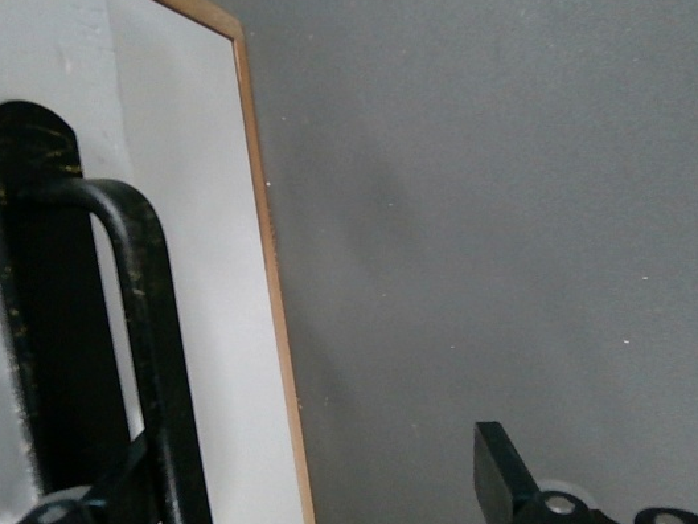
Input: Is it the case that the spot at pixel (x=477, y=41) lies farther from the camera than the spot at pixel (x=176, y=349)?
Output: Yes.
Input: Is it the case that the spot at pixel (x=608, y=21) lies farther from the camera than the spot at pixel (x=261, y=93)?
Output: No.
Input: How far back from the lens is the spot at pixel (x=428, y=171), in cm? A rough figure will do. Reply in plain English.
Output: Around 26 cm.
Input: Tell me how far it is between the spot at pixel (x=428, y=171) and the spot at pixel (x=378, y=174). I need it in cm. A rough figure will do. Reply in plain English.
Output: Straight line: 3 cm.
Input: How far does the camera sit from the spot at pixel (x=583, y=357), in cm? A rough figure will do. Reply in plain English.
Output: 25 cm or so.
